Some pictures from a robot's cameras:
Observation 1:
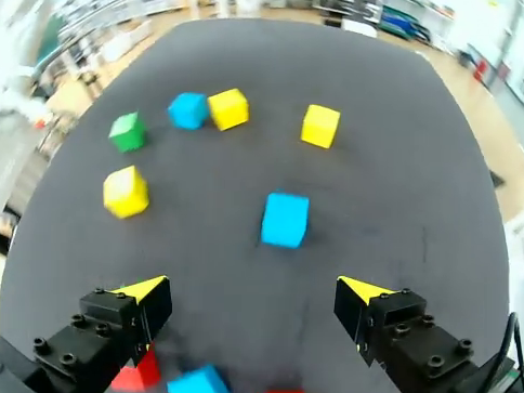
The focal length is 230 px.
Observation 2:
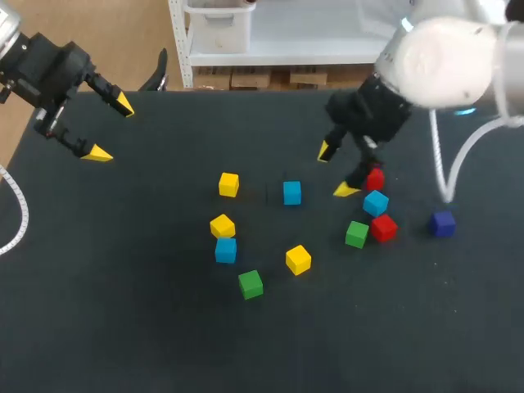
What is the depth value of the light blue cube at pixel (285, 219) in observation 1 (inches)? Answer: about 6.4 inches
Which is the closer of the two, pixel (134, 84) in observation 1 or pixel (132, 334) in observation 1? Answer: pixel (132, 334) in observation 1
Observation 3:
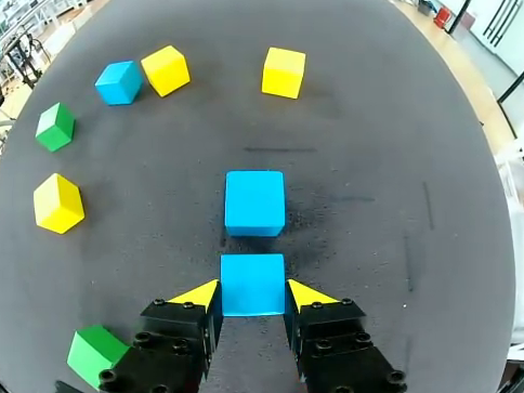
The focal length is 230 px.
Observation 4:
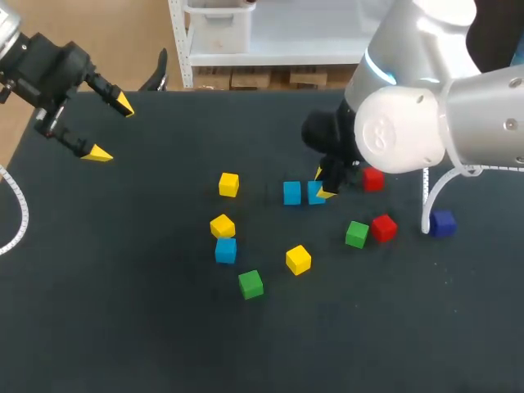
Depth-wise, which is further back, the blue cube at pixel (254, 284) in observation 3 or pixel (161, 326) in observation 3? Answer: the blue cube at pixel (254, 284) in observation 3
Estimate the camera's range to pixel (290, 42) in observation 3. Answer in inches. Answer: about 8.3 inches
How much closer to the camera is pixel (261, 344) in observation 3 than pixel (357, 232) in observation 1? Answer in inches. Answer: 2.9 inches
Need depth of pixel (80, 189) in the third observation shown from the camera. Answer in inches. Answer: about 5.6 inches
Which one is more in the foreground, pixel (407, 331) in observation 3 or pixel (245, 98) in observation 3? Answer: pixel (407, 331) in observation 3
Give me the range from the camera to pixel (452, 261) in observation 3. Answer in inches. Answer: about 5.4 inches
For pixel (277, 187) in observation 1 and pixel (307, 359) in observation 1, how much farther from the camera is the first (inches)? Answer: about 2.8 inches
